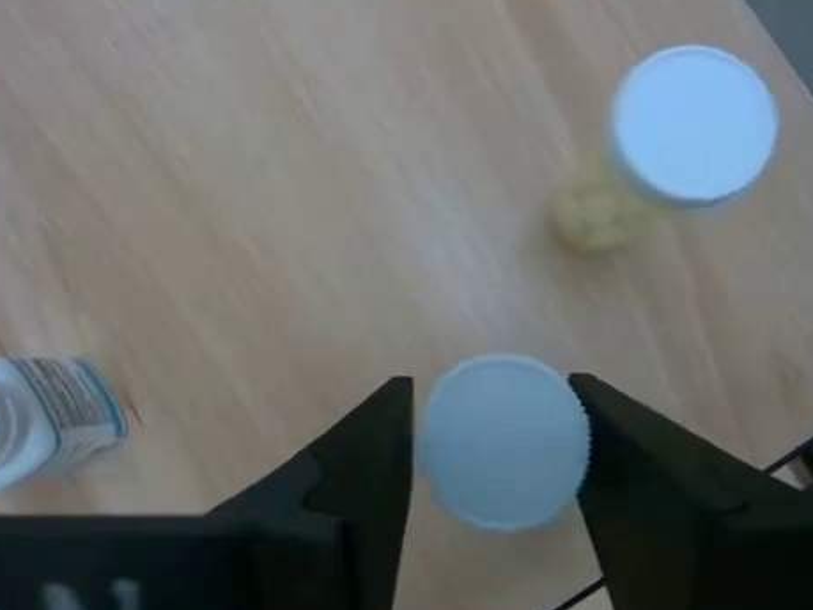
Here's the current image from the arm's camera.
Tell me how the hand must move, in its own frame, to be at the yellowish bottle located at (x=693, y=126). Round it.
right 0.03 m / up 0.05 m / back 0.00 m
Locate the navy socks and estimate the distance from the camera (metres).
navy socks not found
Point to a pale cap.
(x=496, y=444)
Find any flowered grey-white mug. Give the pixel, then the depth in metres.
flowered grey-white mug not found
